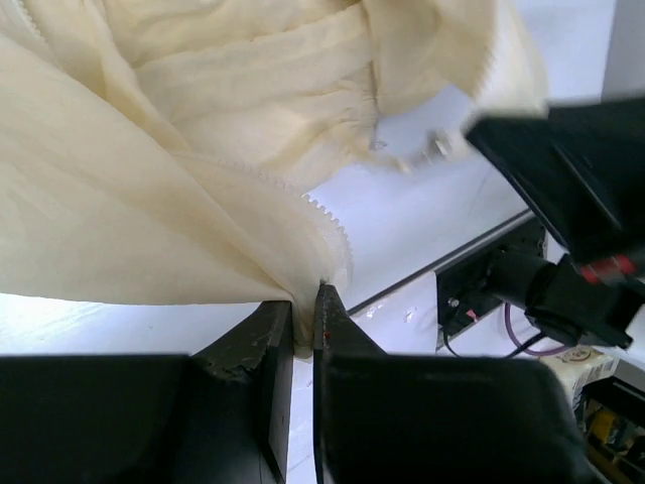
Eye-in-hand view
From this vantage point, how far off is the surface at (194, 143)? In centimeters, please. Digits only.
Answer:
25.4
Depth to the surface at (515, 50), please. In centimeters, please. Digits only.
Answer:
17.6
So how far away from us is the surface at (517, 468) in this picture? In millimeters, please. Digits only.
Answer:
29
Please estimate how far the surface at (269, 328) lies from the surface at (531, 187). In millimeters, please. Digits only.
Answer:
150
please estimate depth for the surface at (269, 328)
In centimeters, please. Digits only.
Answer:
9.7
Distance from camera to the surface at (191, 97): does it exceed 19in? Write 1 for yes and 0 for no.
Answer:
0
